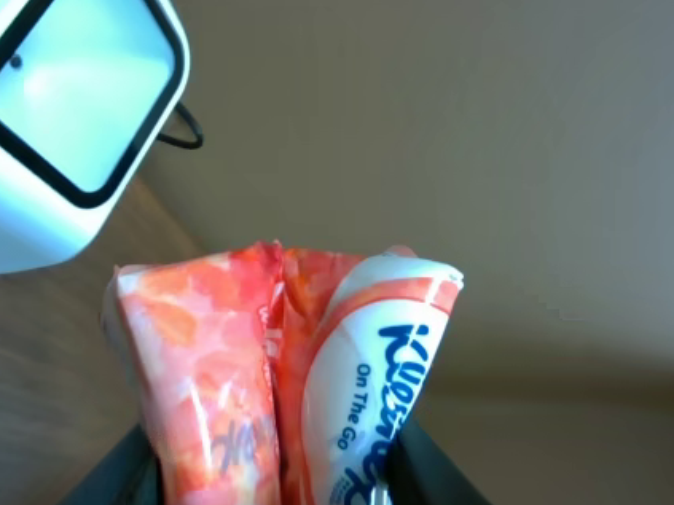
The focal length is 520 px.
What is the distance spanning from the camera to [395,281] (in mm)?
82

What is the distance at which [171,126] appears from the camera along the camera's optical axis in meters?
0.33

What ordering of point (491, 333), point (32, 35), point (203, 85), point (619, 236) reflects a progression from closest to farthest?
point (32, 35) < point (203, 85) < point (619, 236) < point (491, 333)

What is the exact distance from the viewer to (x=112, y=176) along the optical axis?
7.90 inches

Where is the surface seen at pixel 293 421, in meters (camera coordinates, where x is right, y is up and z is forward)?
(-0.007, -0.026, 0.081)

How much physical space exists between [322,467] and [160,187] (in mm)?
328

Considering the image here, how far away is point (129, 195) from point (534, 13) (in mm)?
254

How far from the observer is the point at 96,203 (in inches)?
7.68

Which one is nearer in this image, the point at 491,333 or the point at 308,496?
the point at 308,496

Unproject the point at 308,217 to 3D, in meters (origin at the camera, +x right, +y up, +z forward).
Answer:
(-0.025, 0.029, 0.426)

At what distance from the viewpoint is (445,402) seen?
833 millimetres

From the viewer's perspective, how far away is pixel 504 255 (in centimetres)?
46.2

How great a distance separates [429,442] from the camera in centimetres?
7.7

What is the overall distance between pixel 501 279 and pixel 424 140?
8.29 inches

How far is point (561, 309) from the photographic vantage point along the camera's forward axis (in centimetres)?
54.5

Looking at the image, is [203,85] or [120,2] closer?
[120,2]

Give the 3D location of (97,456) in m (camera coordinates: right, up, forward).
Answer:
(-0.142, -0.122, 0.295)

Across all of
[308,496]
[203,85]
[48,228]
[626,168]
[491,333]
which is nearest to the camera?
[308,496]

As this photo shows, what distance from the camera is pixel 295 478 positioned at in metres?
0.08

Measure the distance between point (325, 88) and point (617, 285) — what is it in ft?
1.15

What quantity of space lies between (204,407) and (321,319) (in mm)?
23

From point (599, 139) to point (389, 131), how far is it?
0.12 m

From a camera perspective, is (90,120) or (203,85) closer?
(90,120)
